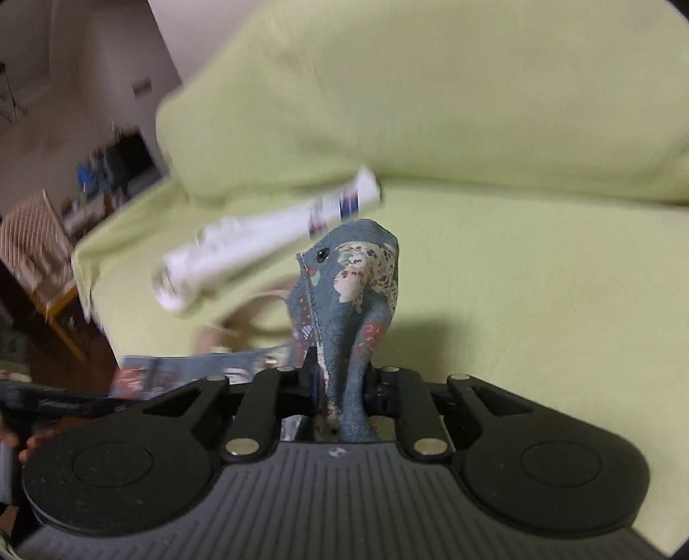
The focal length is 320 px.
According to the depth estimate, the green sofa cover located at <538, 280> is 25.6 cm from the camera.
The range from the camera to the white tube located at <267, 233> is 52.4 cm.
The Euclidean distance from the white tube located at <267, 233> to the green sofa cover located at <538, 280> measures 41.6 cm.
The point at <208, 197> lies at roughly 102.7 cm from the camera.
